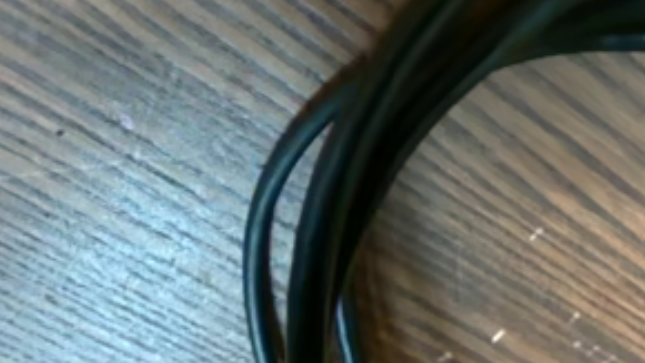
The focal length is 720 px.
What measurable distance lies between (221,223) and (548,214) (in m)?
0.055

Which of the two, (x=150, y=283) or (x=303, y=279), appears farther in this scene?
(x=150, y=283)

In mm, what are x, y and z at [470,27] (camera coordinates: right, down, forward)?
(20, -21, 97)

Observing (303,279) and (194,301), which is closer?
(303,279)

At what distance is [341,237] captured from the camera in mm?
105

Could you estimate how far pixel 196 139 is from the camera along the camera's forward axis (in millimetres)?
116

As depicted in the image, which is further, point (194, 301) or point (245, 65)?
point (194, 301)

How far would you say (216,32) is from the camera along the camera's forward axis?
10.8 centimetres

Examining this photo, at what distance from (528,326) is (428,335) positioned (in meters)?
0.018

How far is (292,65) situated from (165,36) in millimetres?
19

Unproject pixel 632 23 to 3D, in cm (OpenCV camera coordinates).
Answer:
(4.3, -2.2, 9.7)

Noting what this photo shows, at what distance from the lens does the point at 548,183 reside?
11.5 centimetres

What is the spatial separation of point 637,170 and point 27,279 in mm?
106

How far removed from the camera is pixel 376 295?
0.128 metres

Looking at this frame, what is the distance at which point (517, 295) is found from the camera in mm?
126

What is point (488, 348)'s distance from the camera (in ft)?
0.435

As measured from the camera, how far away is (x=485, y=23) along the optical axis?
0.096 m

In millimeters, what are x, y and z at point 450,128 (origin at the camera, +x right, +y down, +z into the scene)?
(20, -8, 112)

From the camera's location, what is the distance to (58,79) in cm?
11.3

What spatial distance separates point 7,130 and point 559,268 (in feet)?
0.306
